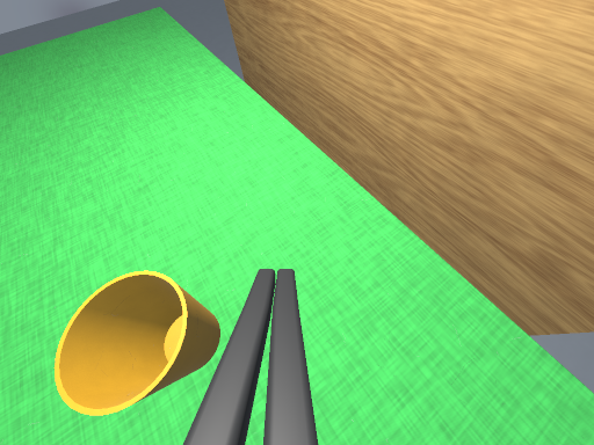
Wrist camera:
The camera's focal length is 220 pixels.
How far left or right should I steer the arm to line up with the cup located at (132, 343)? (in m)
0.138 m left.

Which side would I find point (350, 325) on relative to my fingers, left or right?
Easy: right.

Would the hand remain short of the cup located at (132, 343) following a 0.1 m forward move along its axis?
No

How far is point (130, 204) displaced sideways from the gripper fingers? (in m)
Maybe 0.241 m left.

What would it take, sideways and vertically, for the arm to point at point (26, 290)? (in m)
Shift 0.328 m left and 0.122 m down.

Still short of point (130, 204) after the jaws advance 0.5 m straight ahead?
No

